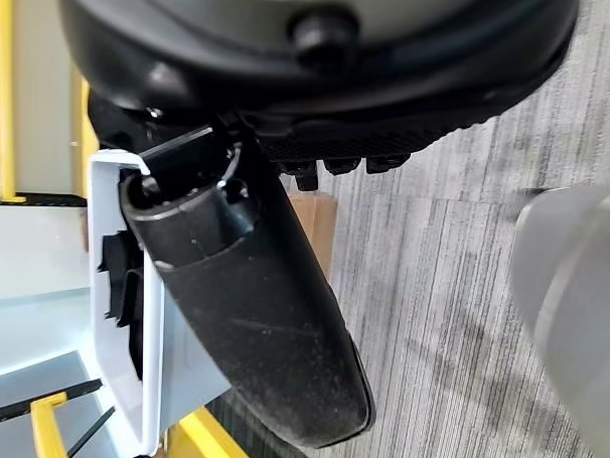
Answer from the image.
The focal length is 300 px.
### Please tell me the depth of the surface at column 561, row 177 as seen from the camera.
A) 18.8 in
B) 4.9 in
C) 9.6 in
A

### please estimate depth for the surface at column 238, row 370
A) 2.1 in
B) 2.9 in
B

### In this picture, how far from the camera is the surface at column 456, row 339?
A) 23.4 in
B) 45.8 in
A

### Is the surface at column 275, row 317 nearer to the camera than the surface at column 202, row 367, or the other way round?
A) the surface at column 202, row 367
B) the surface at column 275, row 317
B

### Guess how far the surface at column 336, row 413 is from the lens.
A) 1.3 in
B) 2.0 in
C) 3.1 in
C

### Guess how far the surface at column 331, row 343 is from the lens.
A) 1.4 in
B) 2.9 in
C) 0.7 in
B

